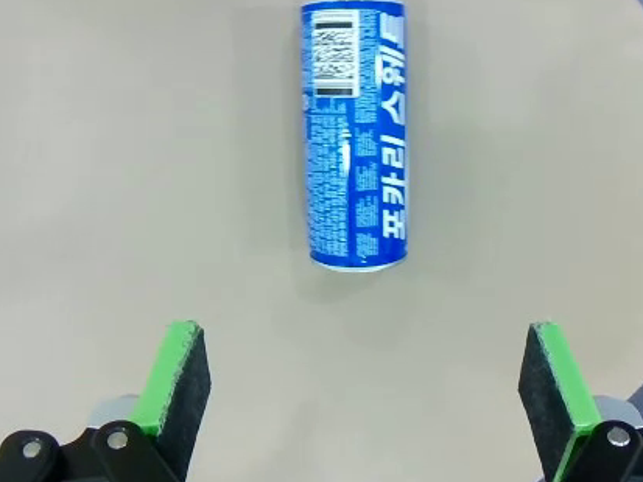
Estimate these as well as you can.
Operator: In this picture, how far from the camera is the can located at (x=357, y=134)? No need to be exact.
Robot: 253mm.
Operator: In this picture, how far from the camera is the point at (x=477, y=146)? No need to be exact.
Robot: 312mm.
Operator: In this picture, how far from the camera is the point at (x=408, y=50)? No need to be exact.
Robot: 293mm.
